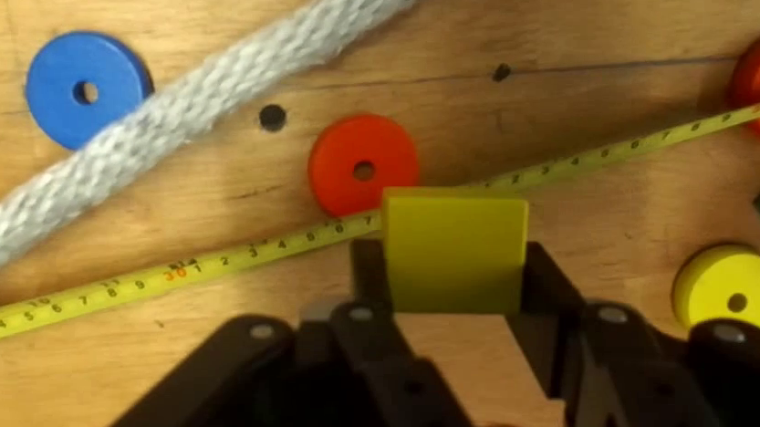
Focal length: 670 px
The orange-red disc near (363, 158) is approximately four centimetres in width.
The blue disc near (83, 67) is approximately four centimetres in width.
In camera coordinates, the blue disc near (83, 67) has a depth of twenty-one centimetres.
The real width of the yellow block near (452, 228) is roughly three centimetres.
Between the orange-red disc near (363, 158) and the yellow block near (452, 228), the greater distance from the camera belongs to the orange-red disc.
